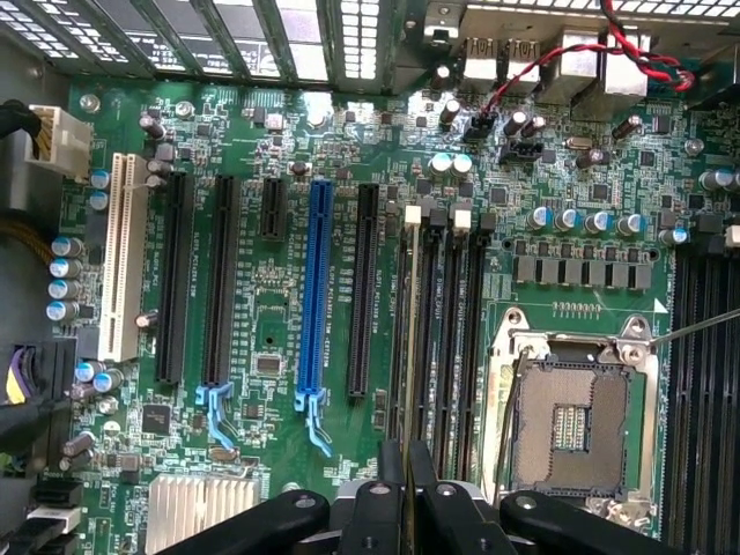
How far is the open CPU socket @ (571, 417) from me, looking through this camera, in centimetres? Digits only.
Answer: 20.1
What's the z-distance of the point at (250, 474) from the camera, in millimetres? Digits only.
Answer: 199
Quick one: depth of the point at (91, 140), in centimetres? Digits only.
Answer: 20.0
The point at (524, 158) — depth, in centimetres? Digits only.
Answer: 20.0
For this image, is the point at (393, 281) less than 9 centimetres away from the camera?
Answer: No.
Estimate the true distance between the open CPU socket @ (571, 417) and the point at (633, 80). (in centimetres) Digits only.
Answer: 14.2
